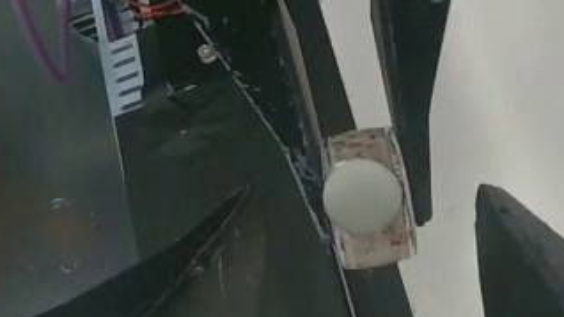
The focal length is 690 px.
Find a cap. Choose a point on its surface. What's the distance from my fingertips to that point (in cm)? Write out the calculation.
Where the fingertips would meet: pixel (369, 204), depth: about 14.9 cm
Cap: pixel (362, 195), depth: about 17.2 cm
Forward = object depth - fingertip depth = 17.2 - 14.9 = 2.3 cm
Right of the fingertips: about -0.2 cm
Down from the fingertips: about 0.1 cm
Straight-line distance = sqrt(forward^2 + right^2 + down^2) = sqrt(2.3^2 + (-0.2)^2 + 0.1^2) = 2.3 cm
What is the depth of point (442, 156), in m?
0.450
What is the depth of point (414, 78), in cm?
17.4
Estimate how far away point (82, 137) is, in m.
0.496
